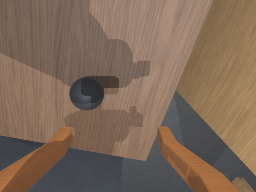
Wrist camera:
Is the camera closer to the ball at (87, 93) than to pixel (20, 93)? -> yes
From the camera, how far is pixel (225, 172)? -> About 1551 millimeters.
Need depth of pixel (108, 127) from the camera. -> Somewhere near 287 millimeters.
